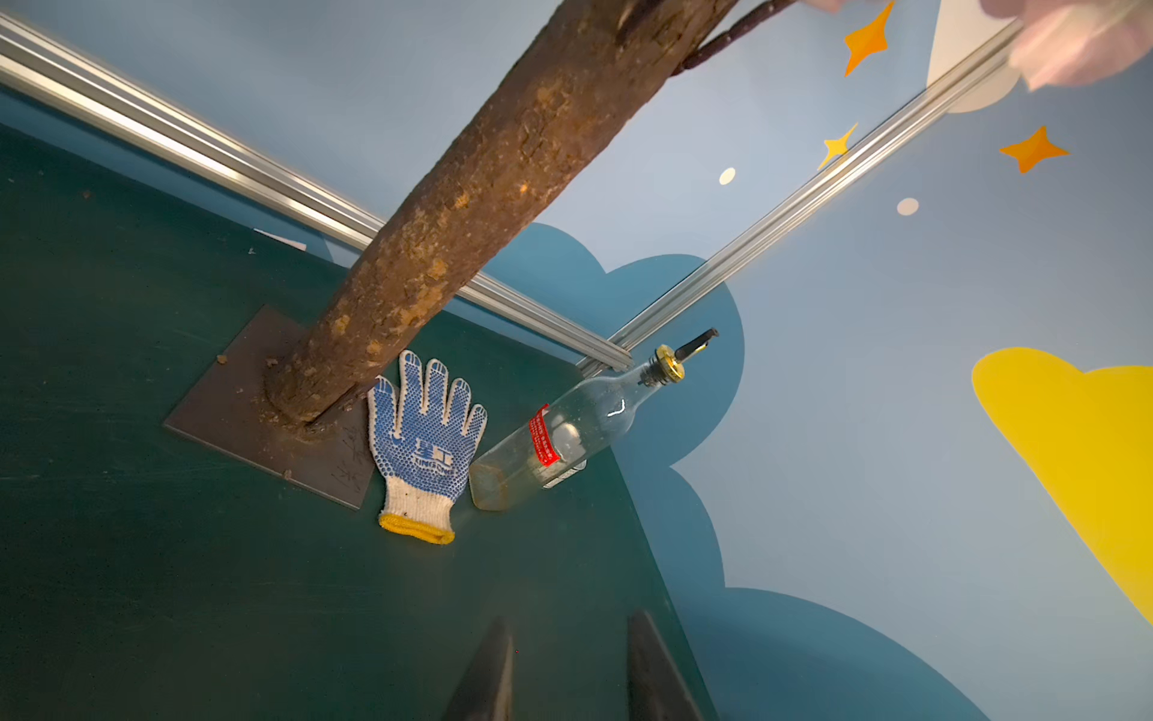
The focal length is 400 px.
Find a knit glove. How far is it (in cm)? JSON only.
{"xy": [422, 434], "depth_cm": 42.4}
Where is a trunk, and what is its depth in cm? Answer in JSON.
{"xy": [606, 51], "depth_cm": 17.1}
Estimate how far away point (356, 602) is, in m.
0.308
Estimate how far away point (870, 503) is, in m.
0.561
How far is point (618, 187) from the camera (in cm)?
54.1
